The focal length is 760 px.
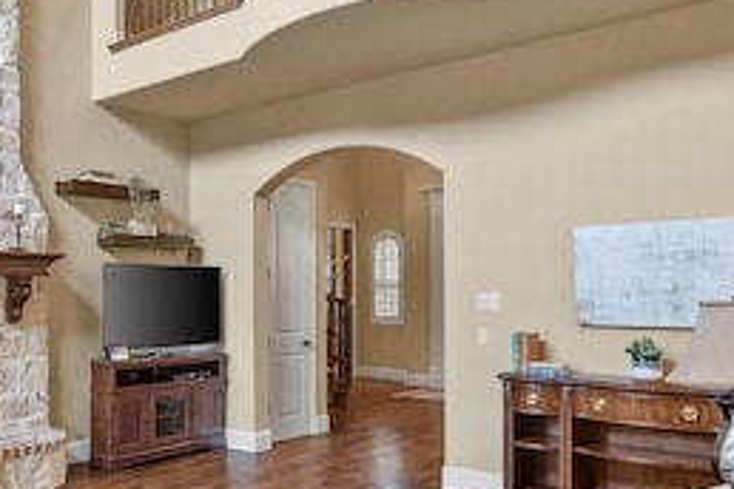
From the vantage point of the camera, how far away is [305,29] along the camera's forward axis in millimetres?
4533

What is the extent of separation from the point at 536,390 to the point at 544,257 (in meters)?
0.91

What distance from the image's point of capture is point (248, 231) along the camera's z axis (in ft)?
21.2

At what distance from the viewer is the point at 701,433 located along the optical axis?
4.26 metres

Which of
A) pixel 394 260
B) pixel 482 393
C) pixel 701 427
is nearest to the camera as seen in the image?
pixel 701 427

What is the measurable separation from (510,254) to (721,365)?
2712 millimetres

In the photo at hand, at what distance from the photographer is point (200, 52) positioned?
532 centimetres

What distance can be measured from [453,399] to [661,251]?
1.57 metres

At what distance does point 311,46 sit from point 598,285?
2.27 metres

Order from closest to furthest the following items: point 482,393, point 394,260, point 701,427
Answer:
point 701,427 → point 482,393 → point 394,260

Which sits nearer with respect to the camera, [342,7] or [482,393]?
[342,7]

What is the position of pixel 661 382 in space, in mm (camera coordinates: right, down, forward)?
(1497, 746, 4298)

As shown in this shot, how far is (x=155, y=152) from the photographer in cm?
650

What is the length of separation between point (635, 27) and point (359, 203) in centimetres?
742

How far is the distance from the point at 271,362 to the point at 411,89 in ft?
8.82

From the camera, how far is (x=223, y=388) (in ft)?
20.9

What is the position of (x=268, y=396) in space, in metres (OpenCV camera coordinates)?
(-0.89, 1.34, 6.53)

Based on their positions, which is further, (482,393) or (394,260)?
(394,260)

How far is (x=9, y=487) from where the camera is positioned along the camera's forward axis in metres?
4.59

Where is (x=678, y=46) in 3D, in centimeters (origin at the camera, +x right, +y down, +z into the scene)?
(168, -108, 472)

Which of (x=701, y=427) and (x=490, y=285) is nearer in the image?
(x=701, y=427)

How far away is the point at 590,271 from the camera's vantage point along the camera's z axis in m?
4.85

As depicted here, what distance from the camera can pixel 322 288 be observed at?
7535 mm
